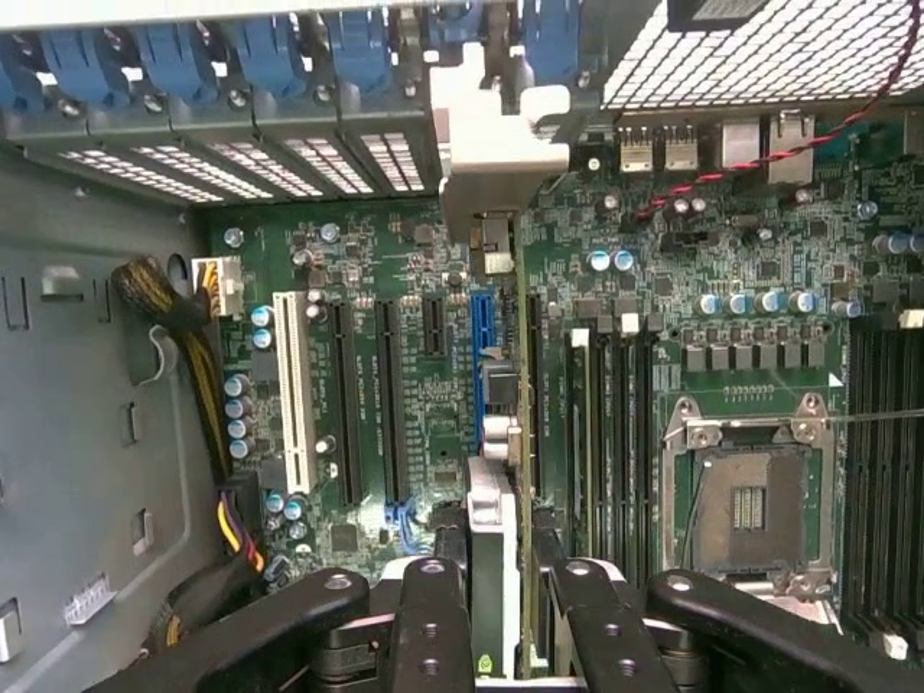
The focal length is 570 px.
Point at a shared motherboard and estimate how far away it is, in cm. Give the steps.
Location: (698, 328)
Endpoints: (225, 373), (875, 373)
Apparent size = 875 - 225 = 650 px
Real size ~ 28.5 cm
Distance from the camera = focal length * real size / apparent size = 570 * 28.5 / 650 = 25.0 cm
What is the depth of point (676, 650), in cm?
9.3
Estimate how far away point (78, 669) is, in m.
0.16
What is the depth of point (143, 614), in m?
0.20
